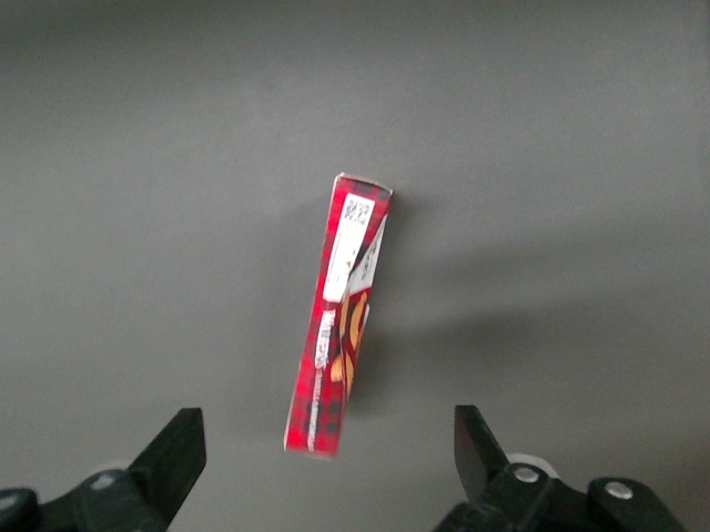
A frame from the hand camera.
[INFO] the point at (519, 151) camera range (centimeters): 37.1
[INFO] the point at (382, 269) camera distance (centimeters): 39.6
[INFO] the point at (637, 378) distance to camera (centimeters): 39.8
